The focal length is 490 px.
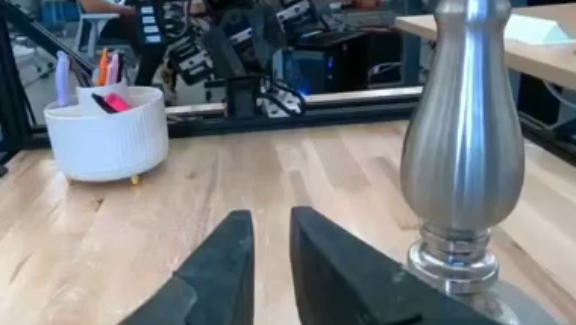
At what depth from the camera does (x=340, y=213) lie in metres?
0.51

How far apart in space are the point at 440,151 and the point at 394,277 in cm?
18.1

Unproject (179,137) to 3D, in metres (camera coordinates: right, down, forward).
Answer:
(-0.168, -0.038, 0.733)

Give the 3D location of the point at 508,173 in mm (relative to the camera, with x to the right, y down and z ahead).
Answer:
(101, 5, 242)

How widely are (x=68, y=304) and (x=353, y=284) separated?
0.38 meters

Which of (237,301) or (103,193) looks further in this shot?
(103,193)

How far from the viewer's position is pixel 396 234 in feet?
1.53

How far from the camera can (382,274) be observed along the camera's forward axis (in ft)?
0.25

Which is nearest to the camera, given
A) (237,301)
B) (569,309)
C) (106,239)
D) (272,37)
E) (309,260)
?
(237,301)

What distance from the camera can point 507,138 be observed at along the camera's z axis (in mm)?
238

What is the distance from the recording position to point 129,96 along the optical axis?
0.59m

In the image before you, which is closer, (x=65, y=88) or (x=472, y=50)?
(x=472, y=50)

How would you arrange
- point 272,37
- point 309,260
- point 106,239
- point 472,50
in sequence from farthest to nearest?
point 272,37
point 106,239
point 472,50
point 309,260

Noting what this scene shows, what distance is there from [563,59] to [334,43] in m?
1.82

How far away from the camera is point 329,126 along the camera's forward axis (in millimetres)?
745

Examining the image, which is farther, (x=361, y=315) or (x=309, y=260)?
(x=309, y=260)

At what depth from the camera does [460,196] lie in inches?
9.69

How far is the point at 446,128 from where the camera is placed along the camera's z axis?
0.793 feet

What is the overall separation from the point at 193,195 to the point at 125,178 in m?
0.11

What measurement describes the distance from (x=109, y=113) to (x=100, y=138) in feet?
0.10

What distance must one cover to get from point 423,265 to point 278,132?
465 millimetres

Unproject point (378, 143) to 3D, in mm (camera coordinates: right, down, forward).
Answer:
(119, -26, 679)

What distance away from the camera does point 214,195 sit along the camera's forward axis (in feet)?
1.81
